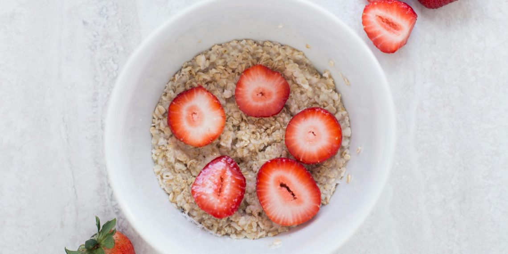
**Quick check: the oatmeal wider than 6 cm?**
Yes.

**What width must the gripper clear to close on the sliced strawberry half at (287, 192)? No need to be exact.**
Roughly 3 cm.

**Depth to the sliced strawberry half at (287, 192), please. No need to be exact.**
Roughly 38 cm.

